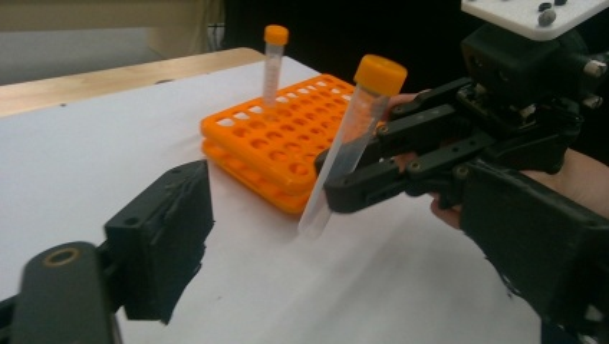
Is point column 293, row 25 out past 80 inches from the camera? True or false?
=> false
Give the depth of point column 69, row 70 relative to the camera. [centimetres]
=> 163.3 centimetres, roughly.
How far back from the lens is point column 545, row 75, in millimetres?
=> It's 145 millimetres away.
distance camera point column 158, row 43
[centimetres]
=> Roughly 199.9 centimetres from the viewpoint.
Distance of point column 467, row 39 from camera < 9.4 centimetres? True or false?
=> false
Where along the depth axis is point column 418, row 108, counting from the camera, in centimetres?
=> 19.9 centimetres or so.
